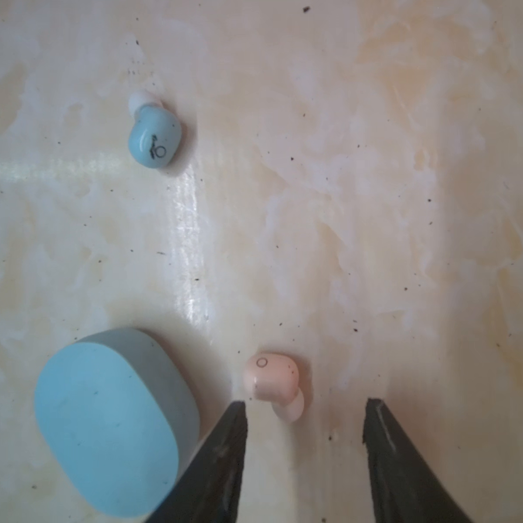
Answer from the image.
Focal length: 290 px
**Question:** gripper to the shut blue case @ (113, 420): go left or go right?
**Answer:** Left.

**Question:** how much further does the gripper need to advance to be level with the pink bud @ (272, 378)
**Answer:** About 1.8 centimetres.

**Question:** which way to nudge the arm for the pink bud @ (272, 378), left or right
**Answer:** Left.

